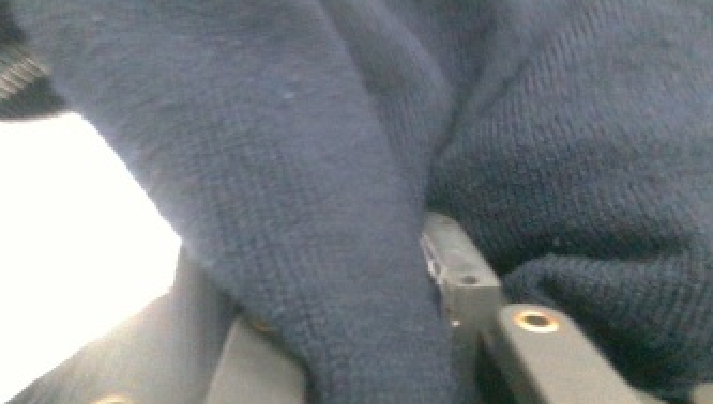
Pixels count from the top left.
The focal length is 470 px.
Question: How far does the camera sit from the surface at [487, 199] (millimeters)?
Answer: 99 mm

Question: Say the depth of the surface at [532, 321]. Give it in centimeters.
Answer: 7.0 cm

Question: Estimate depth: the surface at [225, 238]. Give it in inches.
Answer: 2.6 in

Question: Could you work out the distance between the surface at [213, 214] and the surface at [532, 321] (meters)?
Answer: 0.049 m

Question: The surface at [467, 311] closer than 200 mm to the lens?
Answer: yes

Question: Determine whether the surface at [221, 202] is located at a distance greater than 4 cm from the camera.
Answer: yes

